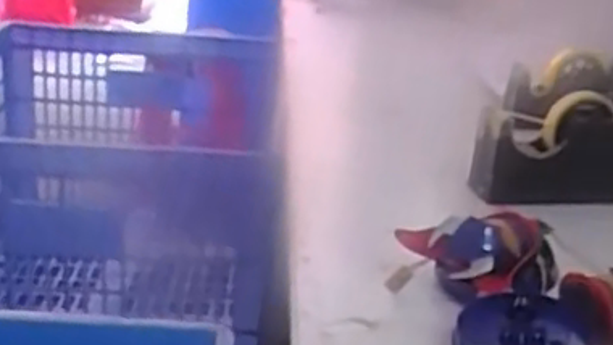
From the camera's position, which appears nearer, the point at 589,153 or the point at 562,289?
the point at 562,289

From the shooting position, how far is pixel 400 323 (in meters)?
0.745

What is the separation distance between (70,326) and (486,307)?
0.417 m

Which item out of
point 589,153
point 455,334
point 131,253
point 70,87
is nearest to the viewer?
point 455,334

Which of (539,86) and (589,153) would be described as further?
(539,86)

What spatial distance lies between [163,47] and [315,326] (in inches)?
58.99

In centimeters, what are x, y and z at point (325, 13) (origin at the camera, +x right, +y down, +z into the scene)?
(4.5, -37.8, 217.7)

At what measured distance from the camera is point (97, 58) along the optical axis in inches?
73.31

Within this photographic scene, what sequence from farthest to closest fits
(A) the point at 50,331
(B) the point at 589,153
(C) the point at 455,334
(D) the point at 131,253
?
(D) the point at 131,253 → (B) the point at 589,153 → (A) the point at 50,331 → (C) the point at 455,334

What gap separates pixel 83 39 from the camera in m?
1.849

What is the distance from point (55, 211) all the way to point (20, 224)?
5.5cm

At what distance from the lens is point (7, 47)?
6.267 ft

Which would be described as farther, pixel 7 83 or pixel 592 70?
pixel 7 83

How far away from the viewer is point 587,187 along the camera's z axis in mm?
1036

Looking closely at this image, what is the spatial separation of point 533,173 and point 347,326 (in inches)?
15.82

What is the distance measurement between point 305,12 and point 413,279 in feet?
4.934

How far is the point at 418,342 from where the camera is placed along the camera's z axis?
714 mm

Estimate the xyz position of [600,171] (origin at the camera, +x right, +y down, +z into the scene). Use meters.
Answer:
(0.329, -0.001, 1.006)

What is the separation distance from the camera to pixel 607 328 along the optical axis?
712mm

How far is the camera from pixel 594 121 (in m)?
0.982

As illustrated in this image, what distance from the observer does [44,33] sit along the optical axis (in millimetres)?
1865

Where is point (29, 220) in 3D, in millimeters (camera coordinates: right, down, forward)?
(-405, 70, 1350)

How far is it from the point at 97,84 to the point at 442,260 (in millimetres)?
1273
